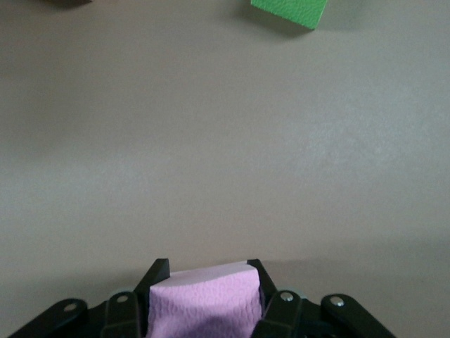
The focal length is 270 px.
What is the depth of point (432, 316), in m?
0.193
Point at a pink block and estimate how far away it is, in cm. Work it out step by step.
Location: (206, 299)
Edges: (149, 299), (264, 299)
Span in the image = 264 - 149 = 115 px
Actual span ≈ 5.2 cm
Distance from the camera = focal length · actual span / span in the image = 270 · 5.2 / 115 = 12.2 cm
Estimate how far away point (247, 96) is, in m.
0.226
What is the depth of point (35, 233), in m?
0.223
